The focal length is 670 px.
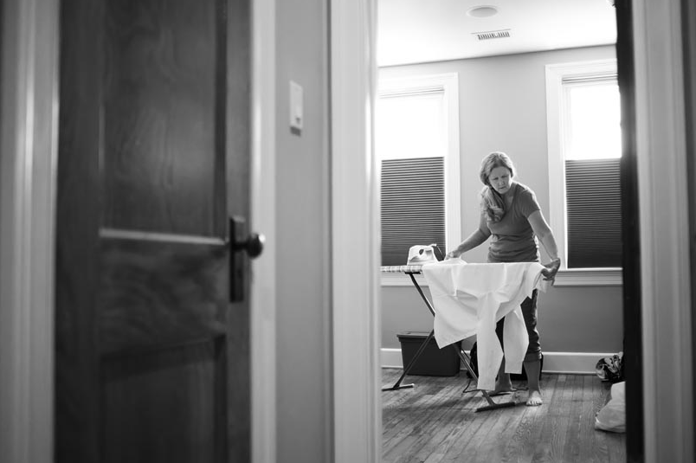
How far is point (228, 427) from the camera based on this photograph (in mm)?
1234

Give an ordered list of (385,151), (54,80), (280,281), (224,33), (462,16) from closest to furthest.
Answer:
(54,80) < (224,33) < (280,281) < (462,16) < (385,151)

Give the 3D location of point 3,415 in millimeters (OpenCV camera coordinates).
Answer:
(-436, 233, 839)

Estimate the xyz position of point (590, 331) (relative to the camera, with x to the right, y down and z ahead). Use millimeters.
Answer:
(1840, 761, 5045)

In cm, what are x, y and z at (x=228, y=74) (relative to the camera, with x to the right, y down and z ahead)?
(-23, -29, 125)

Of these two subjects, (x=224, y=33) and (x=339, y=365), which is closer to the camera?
(x=224, y=33)

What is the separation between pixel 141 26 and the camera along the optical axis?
1032 millimetres

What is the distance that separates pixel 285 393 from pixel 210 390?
14.6 inches

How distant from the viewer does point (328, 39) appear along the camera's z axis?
1.85m

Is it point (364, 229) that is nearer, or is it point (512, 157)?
point (364, 229)

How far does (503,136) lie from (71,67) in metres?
4.71

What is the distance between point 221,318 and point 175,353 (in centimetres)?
14

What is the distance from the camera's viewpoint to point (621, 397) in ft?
10.3

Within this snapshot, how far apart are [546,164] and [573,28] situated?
40.4 inches

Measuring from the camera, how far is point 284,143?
1588 millimetres

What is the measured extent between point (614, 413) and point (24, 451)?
2.93 meters

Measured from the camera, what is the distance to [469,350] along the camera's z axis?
5277 millimetres

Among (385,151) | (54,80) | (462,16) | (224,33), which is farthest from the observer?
(385,151)

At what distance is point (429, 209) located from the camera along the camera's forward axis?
548 centimetres

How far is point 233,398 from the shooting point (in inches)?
49.5

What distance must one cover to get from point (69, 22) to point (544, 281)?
328 centimetres

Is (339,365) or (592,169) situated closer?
(339,365)

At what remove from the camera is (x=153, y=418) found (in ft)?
3.43
